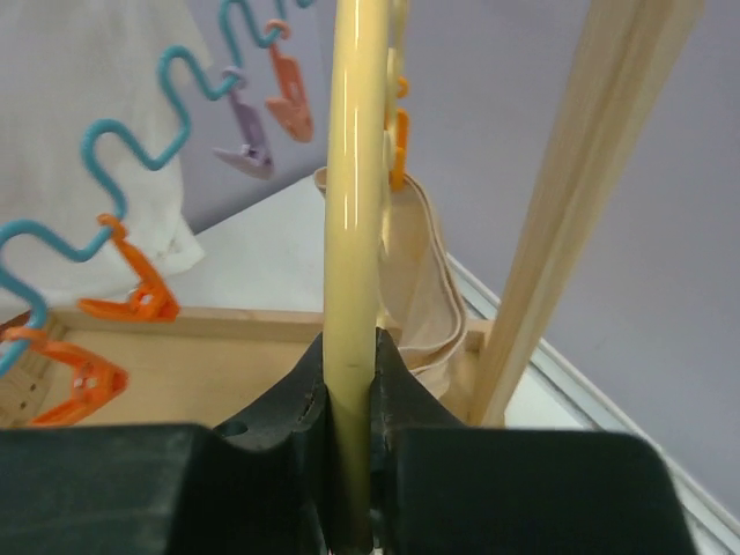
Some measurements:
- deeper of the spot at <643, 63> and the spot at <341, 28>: spot at <643, 63>
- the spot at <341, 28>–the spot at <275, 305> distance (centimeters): 53.5
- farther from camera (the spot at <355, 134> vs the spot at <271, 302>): spot at <271, 302>
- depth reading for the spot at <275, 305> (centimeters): 61.0
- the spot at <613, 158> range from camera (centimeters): 17.4
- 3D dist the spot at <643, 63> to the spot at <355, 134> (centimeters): 10.8
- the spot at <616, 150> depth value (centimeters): 17.2
